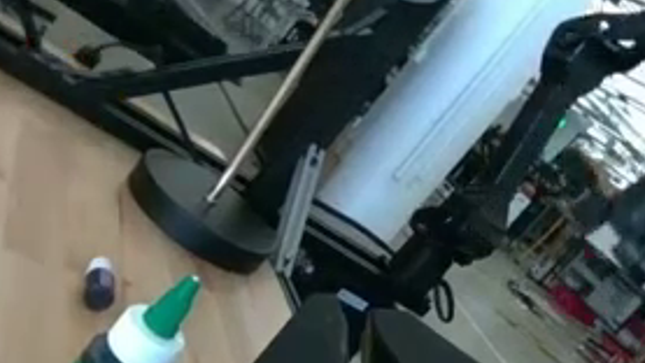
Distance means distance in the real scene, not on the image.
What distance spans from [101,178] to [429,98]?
0.44m

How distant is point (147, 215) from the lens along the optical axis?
0.48 m

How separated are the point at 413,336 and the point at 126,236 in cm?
36.7

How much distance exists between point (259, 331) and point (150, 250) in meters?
0.08

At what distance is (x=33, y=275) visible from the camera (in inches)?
13.56

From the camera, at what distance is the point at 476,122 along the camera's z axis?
0.83m

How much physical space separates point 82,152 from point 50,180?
61 mm

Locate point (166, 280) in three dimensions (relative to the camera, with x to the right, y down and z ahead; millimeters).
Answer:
(-89, 57, 427)

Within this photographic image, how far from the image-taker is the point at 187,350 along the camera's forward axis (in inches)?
15.10

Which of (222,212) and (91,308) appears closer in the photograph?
(91,308)

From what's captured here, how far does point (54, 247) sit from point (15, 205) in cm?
3.2

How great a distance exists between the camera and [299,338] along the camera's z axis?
89 mm

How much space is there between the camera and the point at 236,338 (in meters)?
0.43

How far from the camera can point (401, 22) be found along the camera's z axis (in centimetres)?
60.3

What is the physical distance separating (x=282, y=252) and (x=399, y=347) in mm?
472

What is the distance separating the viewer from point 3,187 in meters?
0.39

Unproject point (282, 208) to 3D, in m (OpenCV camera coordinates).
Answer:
(-0.032, 0.022, 0.601)

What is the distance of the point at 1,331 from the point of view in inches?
11.74

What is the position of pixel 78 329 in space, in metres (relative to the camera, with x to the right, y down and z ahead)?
(-0.111, 0.067, 0.334)
